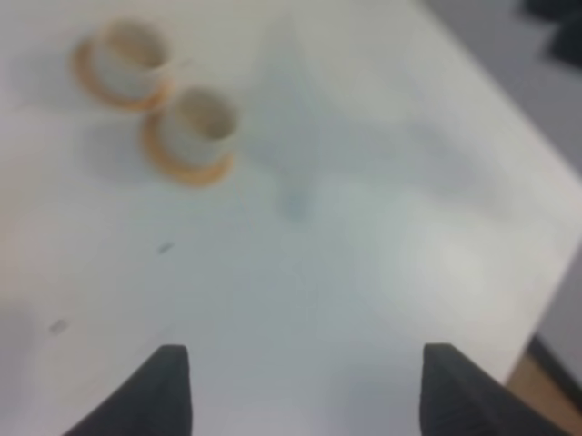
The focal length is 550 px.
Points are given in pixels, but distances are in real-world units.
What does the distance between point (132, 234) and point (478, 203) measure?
0.33 metres

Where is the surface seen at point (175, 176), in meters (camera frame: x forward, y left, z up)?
(0.408, 0.084, 0.028)

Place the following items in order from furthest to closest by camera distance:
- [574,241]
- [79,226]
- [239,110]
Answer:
[574,241] → [239,110] → [79,226]

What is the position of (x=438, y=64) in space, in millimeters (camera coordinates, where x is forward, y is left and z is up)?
(600, -160, 162)

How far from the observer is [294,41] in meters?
0.52

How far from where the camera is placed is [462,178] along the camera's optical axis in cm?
54.3

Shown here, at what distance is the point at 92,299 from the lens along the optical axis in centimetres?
34.6

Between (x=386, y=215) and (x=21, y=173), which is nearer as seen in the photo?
(x=21, y=173)

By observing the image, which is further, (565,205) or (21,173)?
(565,205)

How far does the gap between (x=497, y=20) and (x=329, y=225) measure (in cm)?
38.4

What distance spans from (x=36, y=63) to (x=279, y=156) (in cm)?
19.2

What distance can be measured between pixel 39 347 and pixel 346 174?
27.2 cm

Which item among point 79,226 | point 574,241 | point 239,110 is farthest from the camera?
point 574,241

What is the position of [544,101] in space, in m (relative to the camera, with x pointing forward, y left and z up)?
(0.681, -0.310, 0.138)

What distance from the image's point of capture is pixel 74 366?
326 millimetres

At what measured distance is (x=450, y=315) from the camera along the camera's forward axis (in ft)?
1.54

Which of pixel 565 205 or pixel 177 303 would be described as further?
pixel 565 205

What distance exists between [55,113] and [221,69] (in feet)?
0.47

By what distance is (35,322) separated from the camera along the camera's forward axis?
0.33m

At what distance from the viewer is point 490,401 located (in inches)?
3.60

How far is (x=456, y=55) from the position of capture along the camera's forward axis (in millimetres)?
618

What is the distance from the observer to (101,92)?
1.356 ft

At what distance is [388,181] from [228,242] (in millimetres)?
173
